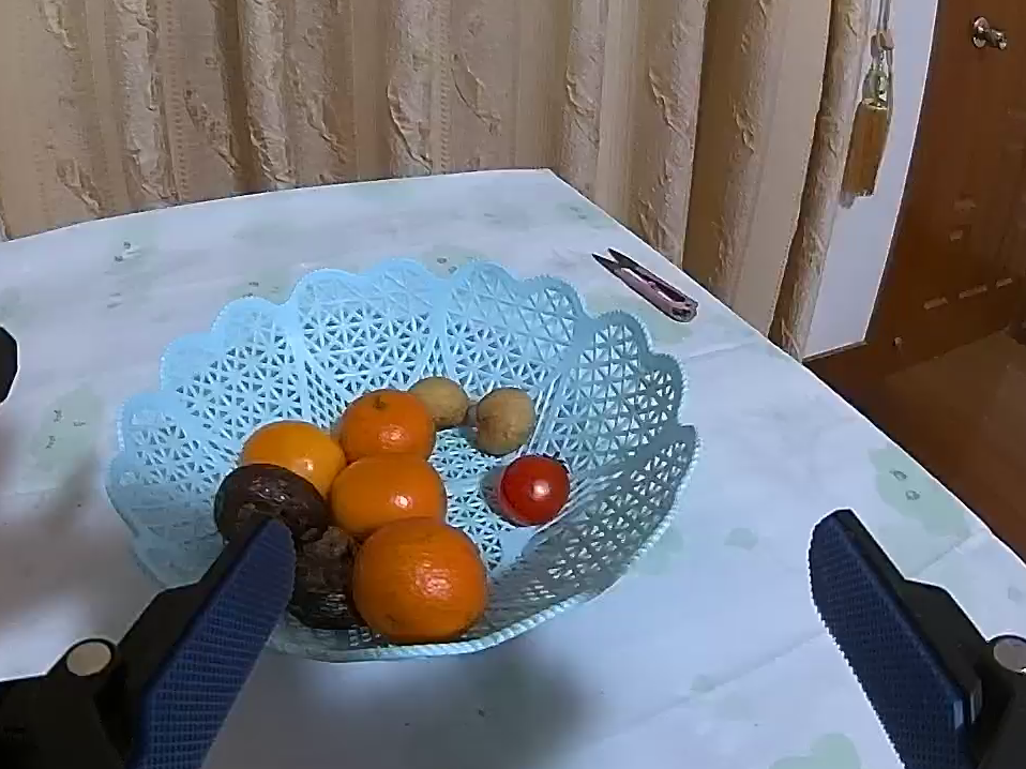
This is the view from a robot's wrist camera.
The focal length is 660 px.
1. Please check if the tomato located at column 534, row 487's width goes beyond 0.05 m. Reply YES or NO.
NO
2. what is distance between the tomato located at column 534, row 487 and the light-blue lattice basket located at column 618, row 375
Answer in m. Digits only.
0.063
